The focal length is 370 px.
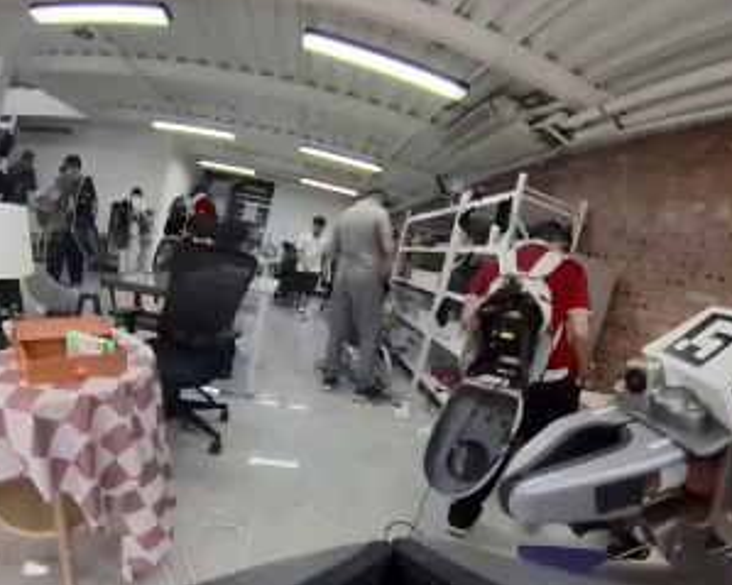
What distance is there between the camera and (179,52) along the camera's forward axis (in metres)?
3.573

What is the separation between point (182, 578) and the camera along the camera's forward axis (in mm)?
907

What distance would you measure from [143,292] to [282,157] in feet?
12.103

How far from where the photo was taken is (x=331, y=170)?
5439mm

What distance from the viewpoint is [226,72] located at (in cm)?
390.5

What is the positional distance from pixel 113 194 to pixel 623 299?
666.0cm

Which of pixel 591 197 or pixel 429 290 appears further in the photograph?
pixel 429 290

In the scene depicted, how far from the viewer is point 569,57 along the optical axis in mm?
2368

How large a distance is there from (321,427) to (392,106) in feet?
11.951

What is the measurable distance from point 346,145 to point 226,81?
1909 millimetres

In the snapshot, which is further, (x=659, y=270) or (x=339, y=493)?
(x=659, y=270)

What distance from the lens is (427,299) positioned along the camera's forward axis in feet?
13.302

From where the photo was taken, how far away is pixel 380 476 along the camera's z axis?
1872 mm

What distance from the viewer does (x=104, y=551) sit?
89.8 centimetres

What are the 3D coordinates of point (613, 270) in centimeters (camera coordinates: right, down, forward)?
(170.0, -20.7, 229.7)

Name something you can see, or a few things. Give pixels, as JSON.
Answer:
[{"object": "orange container", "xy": [67, 351]}]

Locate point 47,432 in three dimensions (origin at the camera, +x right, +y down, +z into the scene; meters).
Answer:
(-0.680, 0.264, 0.604)

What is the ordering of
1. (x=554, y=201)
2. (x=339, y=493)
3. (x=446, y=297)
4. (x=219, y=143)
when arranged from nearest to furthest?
(x=339, y=493), (x=554, y=201), (x=446, y=297), (x=219, y=143)
